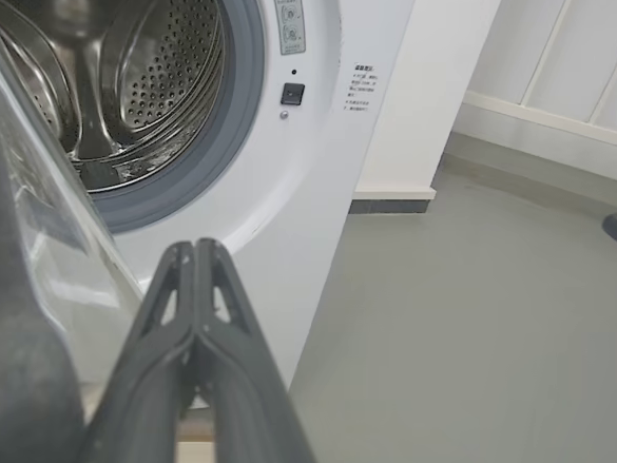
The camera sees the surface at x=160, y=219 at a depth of 0.55 meters.
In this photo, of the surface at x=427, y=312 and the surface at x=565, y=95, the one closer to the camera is the surface at x=427, y=312.
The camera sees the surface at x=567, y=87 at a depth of 1.84 meters.
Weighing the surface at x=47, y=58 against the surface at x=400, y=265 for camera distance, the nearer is the surface at x=47, y=58.
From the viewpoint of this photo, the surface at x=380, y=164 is 1.37 meters away.
